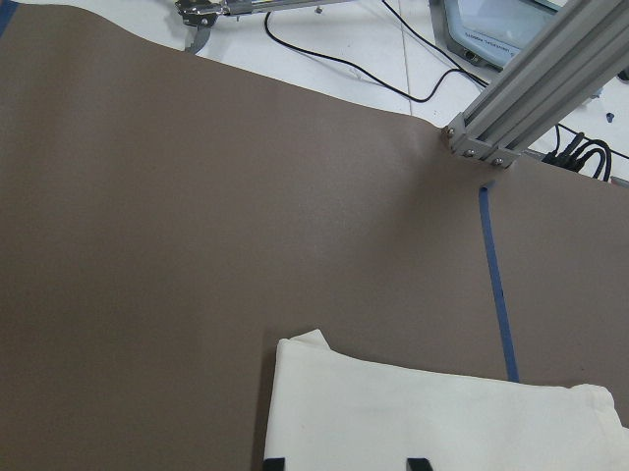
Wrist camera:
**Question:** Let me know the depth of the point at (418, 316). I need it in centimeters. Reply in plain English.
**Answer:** The point at (418, 316) sits about 33.3 cm away.

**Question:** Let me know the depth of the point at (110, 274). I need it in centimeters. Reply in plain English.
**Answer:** The point at (110, 274) sits about 26.7 cm away.

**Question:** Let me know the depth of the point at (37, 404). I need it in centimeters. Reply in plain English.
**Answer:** The point at (37, 404) sits about 22.6 cm away.

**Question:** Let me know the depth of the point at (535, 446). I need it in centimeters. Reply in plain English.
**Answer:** The point at (535, 446) sits about 31.9 cm away.

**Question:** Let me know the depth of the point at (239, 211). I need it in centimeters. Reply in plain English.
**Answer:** The point at (239, 211) sits about 31.8 cm away.

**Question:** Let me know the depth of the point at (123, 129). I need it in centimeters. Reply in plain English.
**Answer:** The point at (123, 129) sits about 31.4 cm away.

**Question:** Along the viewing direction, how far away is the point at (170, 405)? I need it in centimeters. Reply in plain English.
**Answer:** Its depth is about 24.8 cm.

